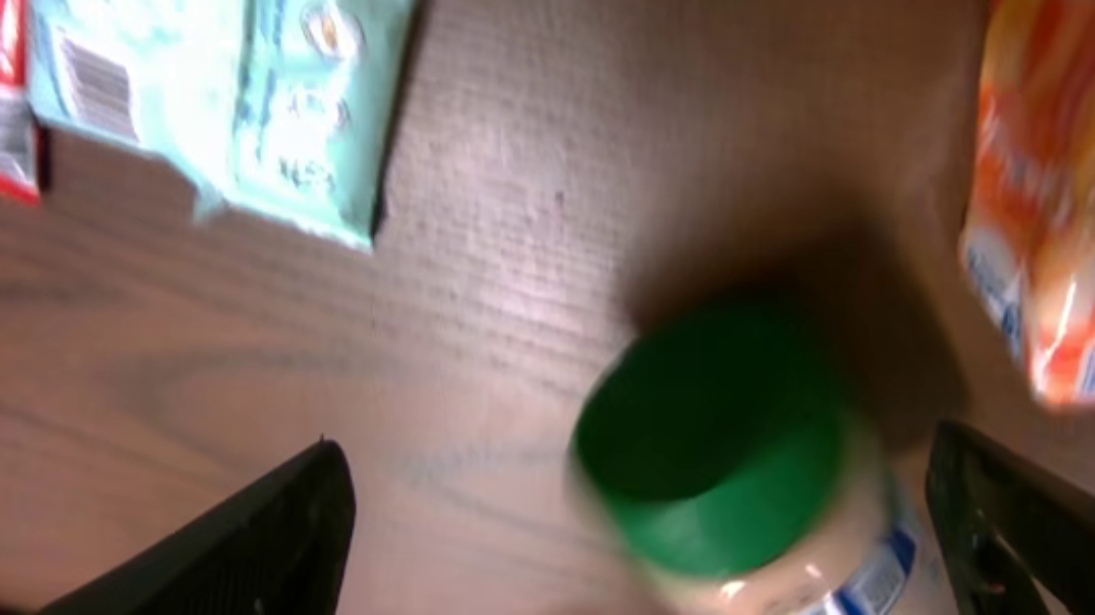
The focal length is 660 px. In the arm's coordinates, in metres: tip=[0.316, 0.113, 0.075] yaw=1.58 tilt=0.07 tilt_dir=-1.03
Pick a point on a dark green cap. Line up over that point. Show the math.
Dark green cap: at (709, 440)
Going straight down, the gripper lands at: (647, 229)
Gap right in the image ≈ 0.015 m
Gap up in the image ≈ -0.020 m
Image right, in the arm's axes = (cos(yaw), sin(yaw)) = (cos(1.58), sin(1.58)) = (-0.009, 1.000)
Image up, in the arm's axes = (-sin(yaw), cos(yaw)) = (-1.000, -0.009)
Move = gap right × image right + gap up × image up = 0.015 × (-0.009, 1.000) + (-0.020) × (-1.000, -0.009) = (0.020, 0.015) m
Target = tip + move = (0.316, 0.113) + (0.020, 0.015) = (0.336, 0.128) m
Length of the move = √(0.020² + 0.015²) = 0.025 m
Already lined up (within 0.02 m)? 0.025 ≥ 0.02, so no
